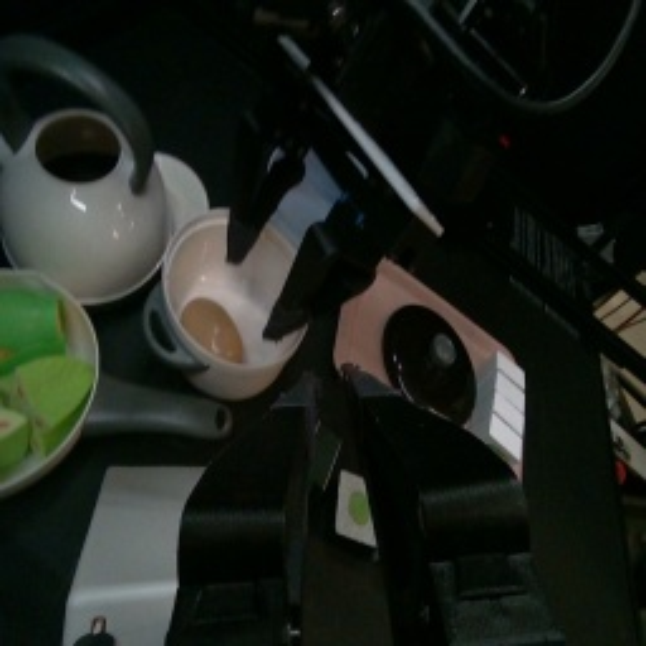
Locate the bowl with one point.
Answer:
(182,266)

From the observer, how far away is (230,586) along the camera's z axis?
7.0 centimetres

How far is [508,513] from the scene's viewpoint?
7.1 cm

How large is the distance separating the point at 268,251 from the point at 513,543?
293 millimetres

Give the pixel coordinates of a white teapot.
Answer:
(84, 200)

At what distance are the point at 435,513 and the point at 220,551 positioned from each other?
39mm

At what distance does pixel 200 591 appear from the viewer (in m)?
0.069

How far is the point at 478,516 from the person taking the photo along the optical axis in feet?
0.234

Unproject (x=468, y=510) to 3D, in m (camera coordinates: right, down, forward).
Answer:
(0.026, 0.025, 0.071)

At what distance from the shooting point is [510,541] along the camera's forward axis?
7.1cm

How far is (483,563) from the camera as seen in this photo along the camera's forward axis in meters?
0.071

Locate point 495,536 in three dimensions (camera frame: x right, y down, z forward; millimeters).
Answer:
(31, 29, 71)

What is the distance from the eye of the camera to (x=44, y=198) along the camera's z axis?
0.260m

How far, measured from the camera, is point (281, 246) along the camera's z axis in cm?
33.9
